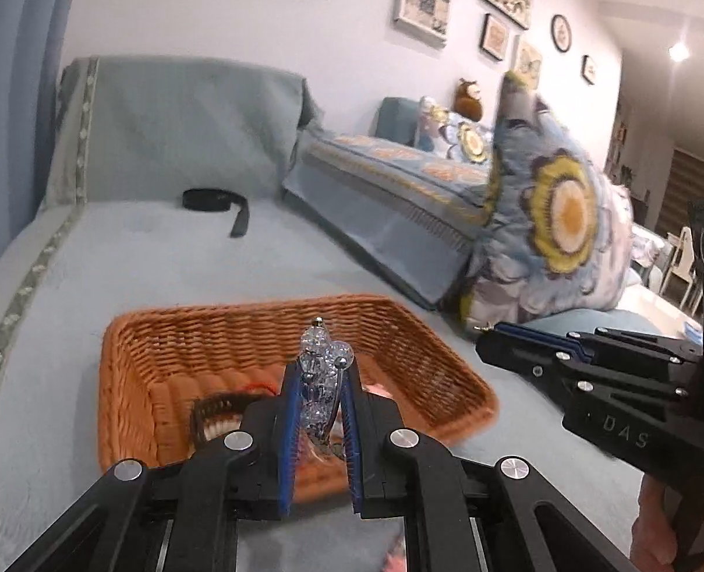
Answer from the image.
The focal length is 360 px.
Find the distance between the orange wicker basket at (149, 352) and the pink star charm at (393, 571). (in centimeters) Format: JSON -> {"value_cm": 25.7}
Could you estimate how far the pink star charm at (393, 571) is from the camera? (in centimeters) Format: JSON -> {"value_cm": 16.9}
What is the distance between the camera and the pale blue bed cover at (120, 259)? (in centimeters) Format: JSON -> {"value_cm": 49.6}
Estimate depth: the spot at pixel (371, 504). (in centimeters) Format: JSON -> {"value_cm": 6.3}
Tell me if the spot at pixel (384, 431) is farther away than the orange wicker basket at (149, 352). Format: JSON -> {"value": false}
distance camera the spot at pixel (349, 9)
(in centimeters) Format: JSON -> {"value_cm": 109.4}
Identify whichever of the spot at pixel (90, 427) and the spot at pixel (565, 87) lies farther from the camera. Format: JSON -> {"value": "spot at pixel (565, 87)"}
